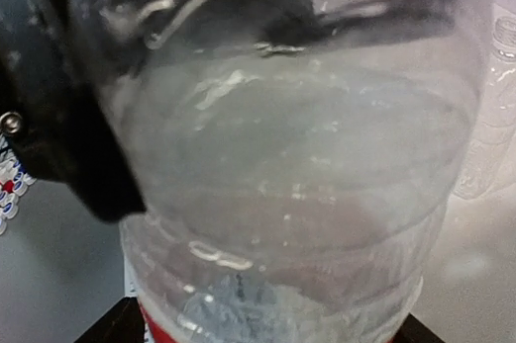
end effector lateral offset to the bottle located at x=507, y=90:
0.211 metres right.
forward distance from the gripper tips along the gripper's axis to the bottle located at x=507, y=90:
0.154 metres.
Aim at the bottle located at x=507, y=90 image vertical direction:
Up.
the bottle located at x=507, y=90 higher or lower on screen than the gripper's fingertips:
Higher.
